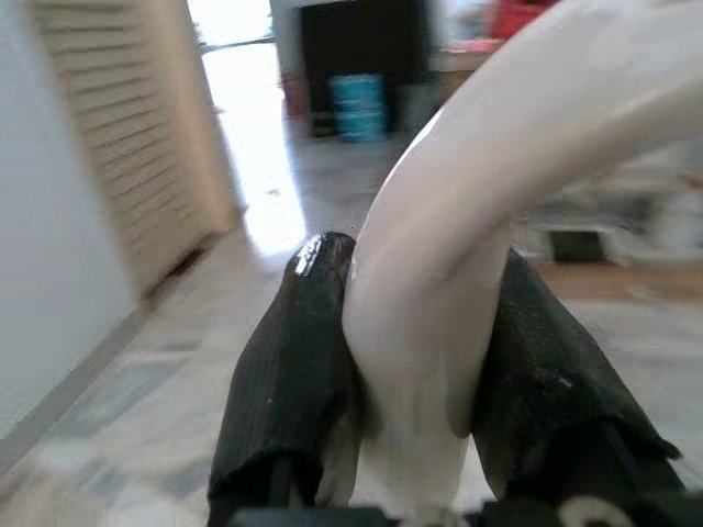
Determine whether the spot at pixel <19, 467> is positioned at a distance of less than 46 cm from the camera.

no

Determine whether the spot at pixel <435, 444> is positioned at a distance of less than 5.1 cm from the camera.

no

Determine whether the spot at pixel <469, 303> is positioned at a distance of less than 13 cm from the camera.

yes

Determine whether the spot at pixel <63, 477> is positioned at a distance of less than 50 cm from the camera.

no

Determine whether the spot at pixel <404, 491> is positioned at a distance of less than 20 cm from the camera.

yes

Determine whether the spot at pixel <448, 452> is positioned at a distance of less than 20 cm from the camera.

yes

